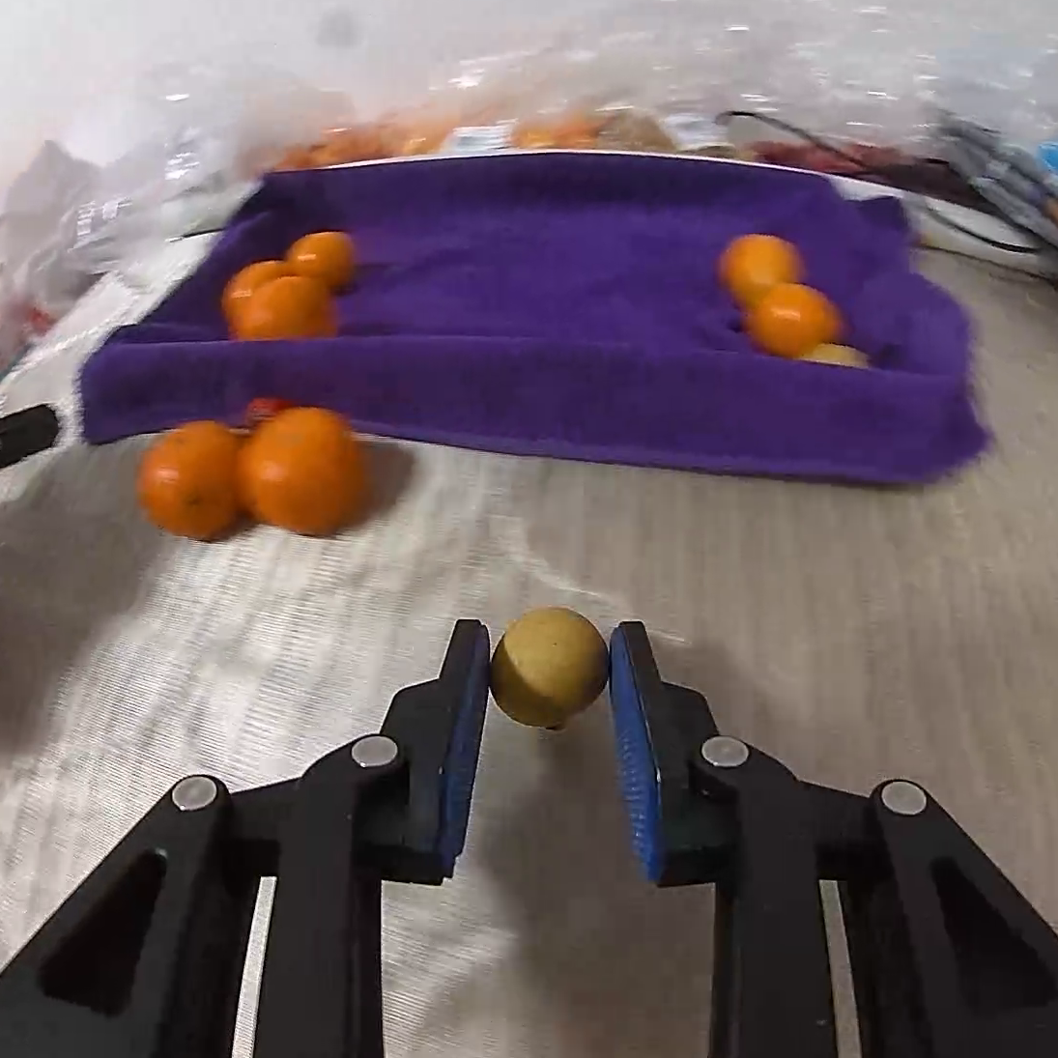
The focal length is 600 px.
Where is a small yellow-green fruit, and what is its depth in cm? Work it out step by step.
Pixel: (550, 657)
Edges: (503, 711), (590, 624)
Size in pixels = sqrt((590 - 503)^2 + (711 - 624)^2) = 123 px
True size: about 2.4 cm
Depth = focal length * true size / size in pixels = 600 * 2.4 / 123 = 11.7 cm
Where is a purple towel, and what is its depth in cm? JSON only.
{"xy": [534, 303], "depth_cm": 25.1}
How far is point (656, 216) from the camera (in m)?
0.306
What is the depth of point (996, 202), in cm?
26.8
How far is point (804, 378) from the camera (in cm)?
16.0
